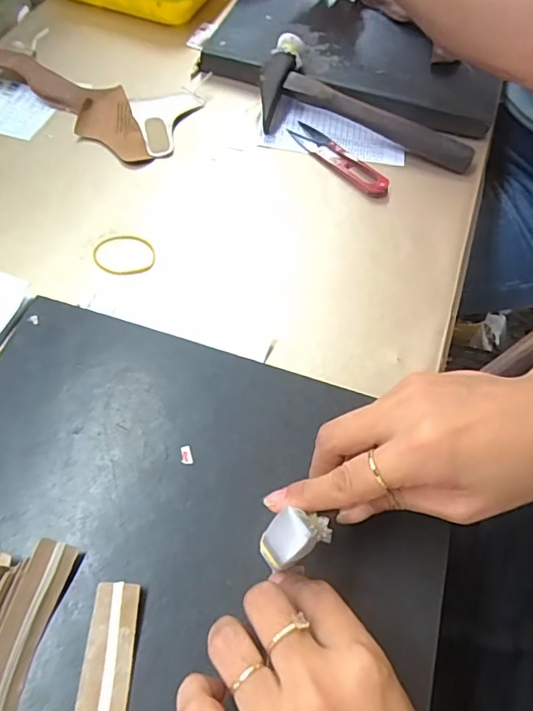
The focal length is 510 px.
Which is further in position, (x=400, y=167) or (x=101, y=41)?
(x=101, y=41)

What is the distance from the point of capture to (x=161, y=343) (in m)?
0.35

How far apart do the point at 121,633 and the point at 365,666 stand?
0.425ft

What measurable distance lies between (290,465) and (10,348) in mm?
200

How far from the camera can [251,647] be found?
0.693 feet

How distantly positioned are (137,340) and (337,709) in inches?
9.47

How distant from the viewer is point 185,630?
26.7cm

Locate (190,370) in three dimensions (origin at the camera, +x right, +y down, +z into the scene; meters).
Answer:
(-0.051, 0.010, 0.340)

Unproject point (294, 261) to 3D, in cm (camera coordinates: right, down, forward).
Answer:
(2.2, -7.7, 41.6)

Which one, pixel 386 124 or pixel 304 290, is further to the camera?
pixel 386 124

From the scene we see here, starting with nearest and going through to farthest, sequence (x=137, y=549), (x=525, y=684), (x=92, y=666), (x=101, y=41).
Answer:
(x=92, y=666), (x=137, y=549), (x=525, y=684), (x=101, y=41)

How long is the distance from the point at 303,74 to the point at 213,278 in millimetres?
243

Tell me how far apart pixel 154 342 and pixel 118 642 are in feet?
0.59

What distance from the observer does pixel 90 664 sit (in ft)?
0.83

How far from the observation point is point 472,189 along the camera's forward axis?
18.63 inches

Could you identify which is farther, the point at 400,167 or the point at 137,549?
the point at 400,167

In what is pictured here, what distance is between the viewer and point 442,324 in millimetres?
395

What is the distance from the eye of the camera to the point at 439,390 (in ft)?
0.77

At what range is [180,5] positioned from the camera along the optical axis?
1.802 feet

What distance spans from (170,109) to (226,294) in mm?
222

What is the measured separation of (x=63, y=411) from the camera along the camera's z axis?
32.0 centimetres

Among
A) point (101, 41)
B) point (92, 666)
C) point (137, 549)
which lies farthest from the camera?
point (101, 41)

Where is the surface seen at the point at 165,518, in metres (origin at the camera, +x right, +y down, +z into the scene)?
(-0.058, 0.093, 0.292)
